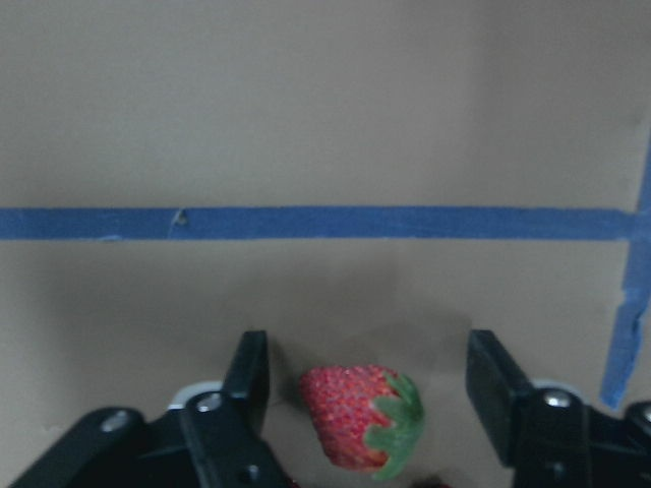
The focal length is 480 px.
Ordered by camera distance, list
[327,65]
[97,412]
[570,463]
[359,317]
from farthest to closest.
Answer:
[359,317]
[327,65]
[97,412]
[570,463]

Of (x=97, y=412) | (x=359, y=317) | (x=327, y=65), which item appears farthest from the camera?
(x=359, y=317)

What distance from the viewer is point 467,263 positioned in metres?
0.143

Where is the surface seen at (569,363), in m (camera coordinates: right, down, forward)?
(0.076, 0.039, 0.154)

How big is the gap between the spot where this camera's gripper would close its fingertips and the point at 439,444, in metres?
0.040

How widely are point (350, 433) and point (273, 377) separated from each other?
3.7 centimetres

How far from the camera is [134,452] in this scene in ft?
0.323

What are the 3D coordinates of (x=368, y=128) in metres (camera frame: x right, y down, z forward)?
(0.010, -0.031, 0.131)

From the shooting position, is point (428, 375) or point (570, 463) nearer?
point (570, 463)

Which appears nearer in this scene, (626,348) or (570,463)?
(570,463)

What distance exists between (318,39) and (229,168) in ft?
0.139

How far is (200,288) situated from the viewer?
14.6 cm

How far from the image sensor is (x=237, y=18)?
123 mm

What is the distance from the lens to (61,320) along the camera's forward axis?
0.149m

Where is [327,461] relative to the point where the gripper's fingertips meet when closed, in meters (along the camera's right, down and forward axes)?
(-0.014, 0.037, 0.006)

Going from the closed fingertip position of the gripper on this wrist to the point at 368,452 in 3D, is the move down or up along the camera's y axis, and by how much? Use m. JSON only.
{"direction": "down", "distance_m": 0.018}

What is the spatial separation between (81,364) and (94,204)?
5.4 cm

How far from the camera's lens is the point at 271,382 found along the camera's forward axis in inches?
6.13

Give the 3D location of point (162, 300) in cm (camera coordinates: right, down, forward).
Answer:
(-5.3, 1.8, 14.7)

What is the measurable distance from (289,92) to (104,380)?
110mm

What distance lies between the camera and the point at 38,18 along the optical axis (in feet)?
0.404

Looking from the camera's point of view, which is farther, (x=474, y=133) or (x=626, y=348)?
(x=626, y=348)

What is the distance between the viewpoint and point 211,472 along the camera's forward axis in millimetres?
78

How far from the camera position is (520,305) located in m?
0.148

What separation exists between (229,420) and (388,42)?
0.329 ft

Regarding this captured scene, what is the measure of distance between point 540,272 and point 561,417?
0.054m

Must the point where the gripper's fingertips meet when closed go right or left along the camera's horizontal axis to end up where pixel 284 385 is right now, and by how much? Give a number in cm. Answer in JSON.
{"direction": "left", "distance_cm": 2.8}
